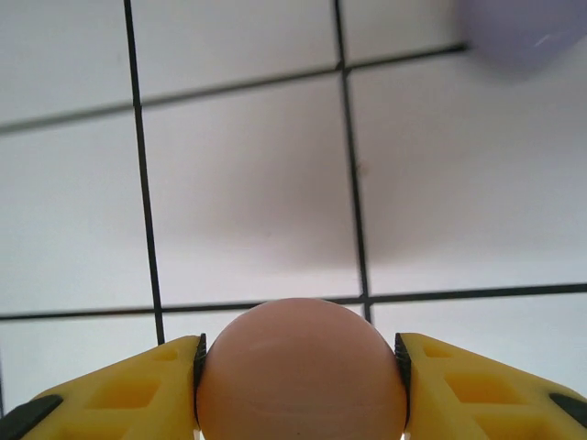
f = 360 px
Q1. Need depth of point x=228, y=170 from the camera. Give it in centimeters.
A1. 16.7

Q2. What depth does the camera see point x=142, y=322 at, in centimeters?
A2. 17.7

Q3. What's the as-the-crow-flies distance from point x=329, y=269 to point x=228, y=170, in centimeters?
A3. 6.4

Q4. Please tell me the depth of point x=325, y=193 as seen from the camera. Give it in centimeters.
A4. 15.8

Q5. For the log: distance between point x=19, y=179 and point x=28, y=337, in centimeters?
A5. 8.4

Q6. How much further away from here is point x=28, y=337 than point x=329, y=269, in centimeters?
A6. 3.2

Q7. Point x=196, y=47 is how far from the camera, in centimeters?
A7. 16.8

Q8. What depth does the camera see point x=19, y=179 at, in centimeters?
A8. 18.9

